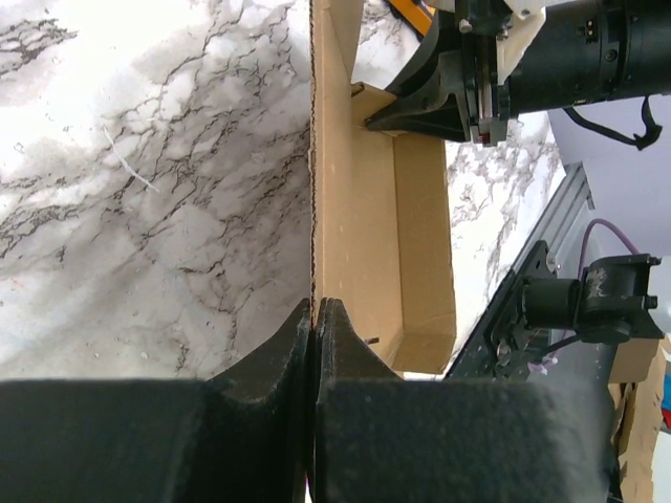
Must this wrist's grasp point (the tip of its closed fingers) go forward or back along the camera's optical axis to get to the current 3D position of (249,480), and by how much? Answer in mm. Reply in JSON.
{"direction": "back", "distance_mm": 100}

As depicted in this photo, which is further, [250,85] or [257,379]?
[250,85]

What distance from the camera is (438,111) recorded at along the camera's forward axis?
0.269 meters

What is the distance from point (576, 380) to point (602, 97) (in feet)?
1.772

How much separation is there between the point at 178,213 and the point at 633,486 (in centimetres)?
94.2

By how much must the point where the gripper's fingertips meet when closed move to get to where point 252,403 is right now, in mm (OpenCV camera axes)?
(-1, -4, -109)

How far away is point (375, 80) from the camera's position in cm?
36.0

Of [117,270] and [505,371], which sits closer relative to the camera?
[117,270]

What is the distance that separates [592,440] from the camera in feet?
2.203

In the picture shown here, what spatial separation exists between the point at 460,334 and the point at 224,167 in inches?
11.88

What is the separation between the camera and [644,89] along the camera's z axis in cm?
22.0

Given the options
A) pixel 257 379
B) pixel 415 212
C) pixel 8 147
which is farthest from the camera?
pixel 415 212

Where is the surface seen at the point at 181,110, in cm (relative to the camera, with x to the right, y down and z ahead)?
(-9.4, -8.8, 24.5)

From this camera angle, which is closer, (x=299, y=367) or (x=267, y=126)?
(x=299, y=367)

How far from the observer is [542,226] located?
584 mm

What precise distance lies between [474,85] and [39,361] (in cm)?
25.6

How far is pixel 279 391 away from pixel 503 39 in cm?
20.3

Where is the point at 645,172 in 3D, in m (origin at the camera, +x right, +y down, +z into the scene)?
(0.474, -0.131, 0.630)

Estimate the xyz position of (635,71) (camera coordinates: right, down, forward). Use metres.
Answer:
(0.155, -0.097, 0.213)

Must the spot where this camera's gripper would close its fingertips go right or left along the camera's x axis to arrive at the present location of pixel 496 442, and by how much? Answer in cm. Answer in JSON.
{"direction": "right", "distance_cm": 1.9}

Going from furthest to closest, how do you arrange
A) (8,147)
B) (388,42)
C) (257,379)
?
(388,42) → (8,147) → (257,379)

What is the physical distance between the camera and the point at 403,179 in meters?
0.336

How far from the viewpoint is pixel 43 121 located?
199mm

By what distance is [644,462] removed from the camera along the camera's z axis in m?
0.813

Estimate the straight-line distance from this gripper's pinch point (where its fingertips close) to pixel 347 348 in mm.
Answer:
54

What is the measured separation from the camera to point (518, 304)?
0.504 meters

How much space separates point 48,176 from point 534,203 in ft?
1.828
